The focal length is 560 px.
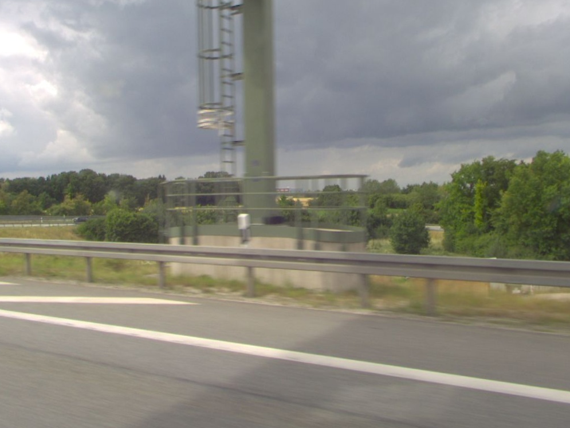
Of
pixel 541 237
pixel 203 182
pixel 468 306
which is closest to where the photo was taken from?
pixel 468 306

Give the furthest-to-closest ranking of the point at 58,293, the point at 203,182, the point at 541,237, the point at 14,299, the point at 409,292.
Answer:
the point at 541,237 → the point at 203,182 → the point at 409,292 → the point at 58,293 → the point at 14,299

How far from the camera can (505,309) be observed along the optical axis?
965 centimetres

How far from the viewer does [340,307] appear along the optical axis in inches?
345

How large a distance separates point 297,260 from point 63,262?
8890mm

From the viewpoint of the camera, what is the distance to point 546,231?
77389mm

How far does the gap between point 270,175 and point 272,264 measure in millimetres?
3146

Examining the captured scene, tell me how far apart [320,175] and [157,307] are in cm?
402

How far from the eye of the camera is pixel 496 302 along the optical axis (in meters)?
10.3

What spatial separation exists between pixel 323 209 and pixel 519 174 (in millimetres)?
78508

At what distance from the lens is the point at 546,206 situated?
77602 millimetres

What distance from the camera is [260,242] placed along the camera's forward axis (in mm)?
11363

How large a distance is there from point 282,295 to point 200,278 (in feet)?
7.63

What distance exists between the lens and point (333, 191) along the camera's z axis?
12.1 metres

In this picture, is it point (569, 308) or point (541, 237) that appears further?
point (541, 237)

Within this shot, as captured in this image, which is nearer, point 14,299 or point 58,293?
point 14,299

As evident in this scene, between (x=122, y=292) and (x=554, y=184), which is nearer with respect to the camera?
(x=122, y=292)

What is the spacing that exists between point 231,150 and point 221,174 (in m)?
0.65

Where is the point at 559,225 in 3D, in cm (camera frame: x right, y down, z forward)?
(3686, 143, 7875)

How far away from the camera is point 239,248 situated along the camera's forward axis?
1160cm

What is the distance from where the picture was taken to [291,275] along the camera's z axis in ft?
36.3

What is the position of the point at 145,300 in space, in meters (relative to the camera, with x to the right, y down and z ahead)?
(-2.24, 1.33, 8.94)

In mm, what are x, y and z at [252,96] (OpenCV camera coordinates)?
(-692, -2385, 11861)
